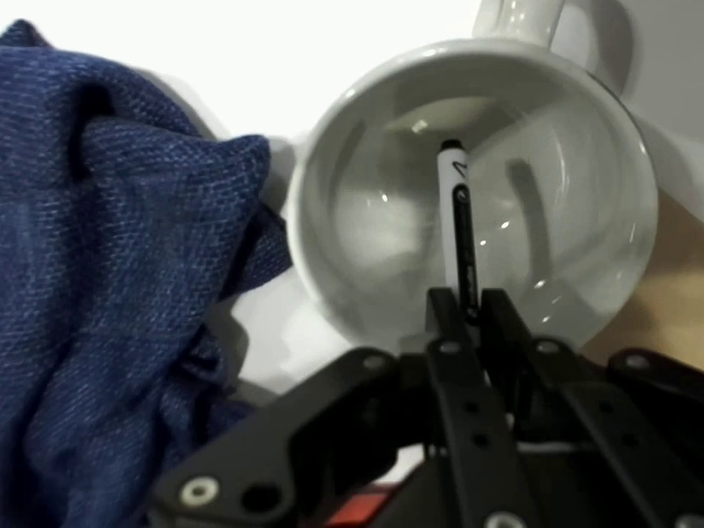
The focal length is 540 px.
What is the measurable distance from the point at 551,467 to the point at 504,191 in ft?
0.491

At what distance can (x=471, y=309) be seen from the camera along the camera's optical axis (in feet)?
0.539

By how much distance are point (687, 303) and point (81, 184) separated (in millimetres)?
291

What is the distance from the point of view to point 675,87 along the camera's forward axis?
22.8 centimetres

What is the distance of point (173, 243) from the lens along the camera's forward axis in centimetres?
23.0

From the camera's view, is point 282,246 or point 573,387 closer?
point 573,387

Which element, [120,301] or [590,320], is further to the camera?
[120,301]

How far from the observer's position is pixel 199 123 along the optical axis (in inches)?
10.08

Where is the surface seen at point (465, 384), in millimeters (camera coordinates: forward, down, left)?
(105, 24, -22)

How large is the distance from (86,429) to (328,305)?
0.138 m

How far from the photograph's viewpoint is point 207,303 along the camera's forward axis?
0.773ft

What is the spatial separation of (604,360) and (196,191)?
0.228 meters

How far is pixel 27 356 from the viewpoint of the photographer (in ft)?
0.787

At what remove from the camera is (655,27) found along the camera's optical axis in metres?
0.219

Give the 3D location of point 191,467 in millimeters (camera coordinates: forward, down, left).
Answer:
(90, 34, 27)

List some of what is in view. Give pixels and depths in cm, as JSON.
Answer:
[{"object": "pen", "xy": [455, 221], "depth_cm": 17.2}]

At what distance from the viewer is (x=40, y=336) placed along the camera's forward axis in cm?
23.8

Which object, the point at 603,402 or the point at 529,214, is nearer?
the point at 603,402
